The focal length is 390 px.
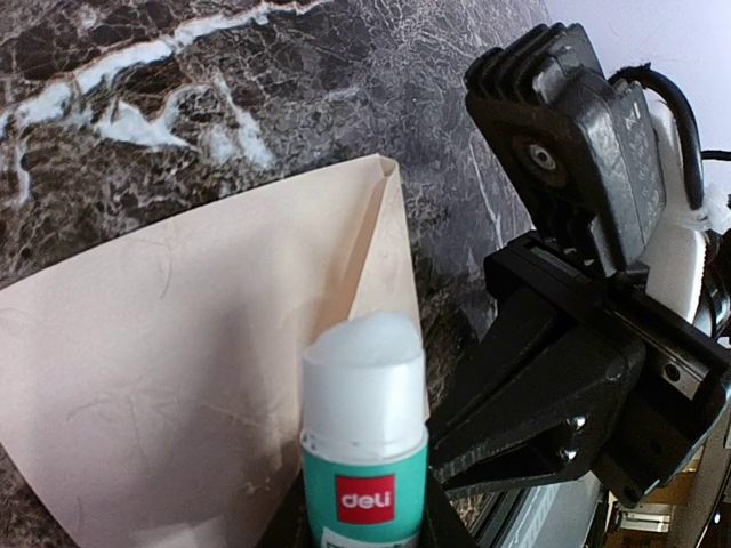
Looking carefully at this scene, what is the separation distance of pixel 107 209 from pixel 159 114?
0.02m

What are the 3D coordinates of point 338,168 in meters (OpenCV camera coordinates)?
(-0.005, -0.031, 0.111)

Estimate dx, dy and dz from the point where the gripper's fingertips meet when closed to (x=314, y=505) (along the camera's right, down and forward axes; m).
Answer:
(-0.010, -0.013, -0.031)

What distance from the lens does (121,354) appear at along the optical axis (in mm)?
65

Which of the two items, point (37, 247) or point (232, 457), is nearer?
point (37, 247)

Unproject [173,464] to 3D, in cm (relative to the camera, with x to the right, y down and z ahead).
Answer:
(-3.8, 4.0, 7.0)

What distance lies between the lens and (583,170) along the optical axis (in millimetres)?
62

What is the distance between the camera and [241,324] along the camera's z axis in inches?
3.36

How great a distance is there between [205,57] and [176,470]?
9.4 cm

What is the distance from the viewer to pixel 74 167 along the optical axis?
2.33 inches

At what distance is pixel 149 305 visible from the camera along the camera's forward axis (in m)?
0.07

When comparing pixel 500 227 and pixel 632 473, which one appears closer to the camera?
pixel 632 473

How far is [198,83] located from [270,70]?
23mm

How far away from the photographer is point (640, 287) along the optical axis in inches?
4.08

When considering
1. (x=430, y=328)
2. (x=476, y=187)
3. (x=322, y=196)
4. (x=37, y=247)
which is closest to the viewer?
(x=37, y=247)

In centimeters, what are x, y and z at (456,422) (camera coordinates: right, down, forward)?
(2.9, 4.2, 10.4)

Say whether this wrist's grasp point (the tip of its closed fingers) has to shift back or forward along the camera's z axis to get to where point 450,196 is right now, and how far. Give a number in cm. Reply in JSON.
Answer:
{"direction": "forward", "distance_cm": 6.7}

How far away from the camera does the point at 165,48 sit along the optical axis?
0.236 feet

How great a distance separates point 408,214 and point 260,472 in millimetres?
95

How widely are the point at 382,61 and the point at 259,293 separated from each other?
0.10m

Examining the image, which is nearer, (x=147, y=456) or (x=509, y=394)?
(x=147, y=456)

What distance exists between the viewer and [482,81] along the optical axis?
0.219 ft

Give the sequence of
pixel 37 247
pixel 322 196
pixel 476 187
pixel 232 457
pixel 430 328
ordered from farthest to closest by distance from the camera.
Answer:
pixel 476 187
pixel 430 328
pixel 322 196
pixel 232 457
pixel 37 247

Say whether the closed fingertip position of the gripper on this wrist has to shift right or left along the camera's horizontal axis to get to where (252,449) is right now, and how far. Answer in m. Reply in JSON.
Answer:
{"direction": "left", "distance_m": 0.027}

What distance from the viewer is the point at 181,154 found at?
0.250 feet

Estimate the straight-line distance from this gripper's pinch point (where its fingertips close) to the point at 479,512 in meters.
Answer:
0.12
